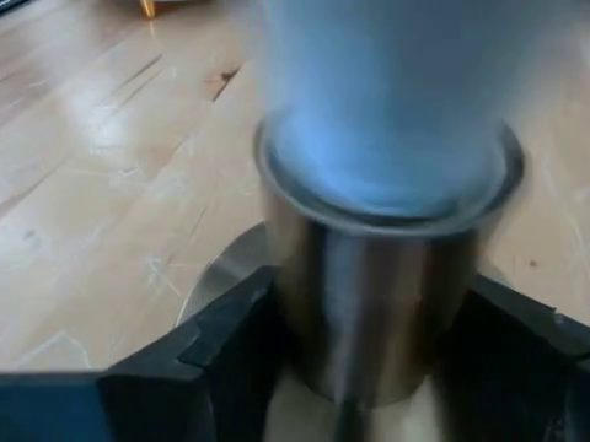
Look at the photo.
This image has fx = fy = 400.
Comparing point (59, 244) and point (146, 118), the more distant object is point (146, 118).
The scene depth at point (22, 20) is 0.296 m.
The depth of point (242, 80) is 0.234 m.
